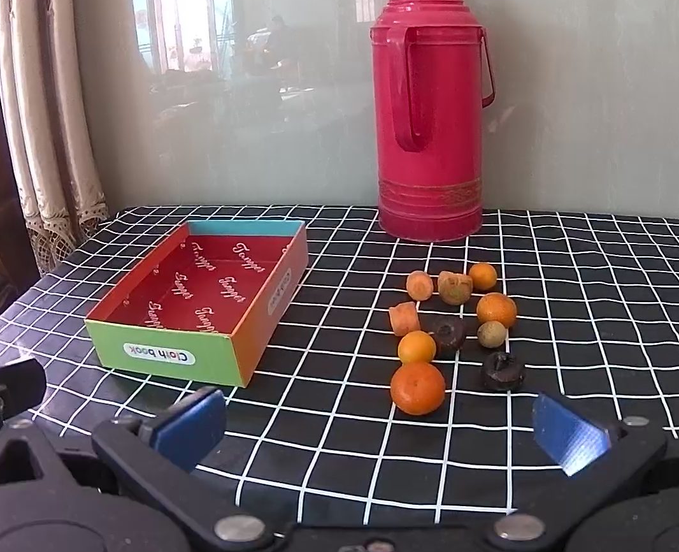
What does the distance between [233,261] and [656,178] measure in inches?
25.88

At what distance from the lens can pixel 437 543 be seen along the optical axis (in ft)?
0.175

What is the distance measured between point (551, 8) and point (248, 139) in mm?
536

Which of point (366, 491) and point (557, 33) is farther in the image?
point (557, 33)

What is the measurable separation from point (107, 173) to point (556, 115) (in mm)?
848

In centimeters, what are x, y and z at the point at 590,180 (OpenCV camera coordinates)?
(39.2, -15.3, 66.0)

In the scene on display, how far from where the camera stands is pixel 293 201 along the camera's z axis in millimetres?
816

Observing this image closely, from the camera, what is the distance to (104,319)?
441mm

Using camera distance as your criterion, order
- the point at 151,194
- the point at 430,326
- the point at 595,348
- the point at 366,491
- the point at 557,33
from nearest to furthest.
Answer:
1. the point at 366,491
2. the point at 595,348
3. the point at 430,326
4. the point at 557,33
5. the point at 151,194

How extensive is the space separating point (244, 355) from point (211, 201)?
0.529 metres

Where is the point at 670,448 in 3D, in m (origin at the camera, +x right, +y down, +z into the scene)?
(0.062, 0.033, 0.070)

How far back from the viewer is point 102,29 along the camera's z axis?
0.749m

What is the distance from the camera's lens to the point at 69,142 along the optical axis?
759mm

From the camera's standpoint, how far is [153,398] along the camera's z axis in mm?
396

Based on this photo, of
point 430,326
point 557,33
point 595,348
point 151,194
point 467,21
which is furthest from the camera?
point 151,194

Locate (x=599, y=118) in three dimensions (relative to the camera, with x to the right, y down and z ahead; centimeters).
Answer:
(39.0, -24.2, 61.5)

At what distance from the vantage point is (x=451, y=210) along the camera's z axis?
0.607 metres

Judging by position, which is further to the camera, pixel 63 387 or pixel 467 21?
pixel 467 21

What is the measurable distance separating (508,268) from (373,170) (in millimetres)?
302

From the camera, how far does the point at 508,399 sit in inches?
14.12

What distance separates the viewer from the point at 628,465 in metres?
0.064

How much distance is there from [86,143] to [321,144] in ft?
1.509

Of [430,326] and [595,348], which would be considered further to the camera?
[430,326]
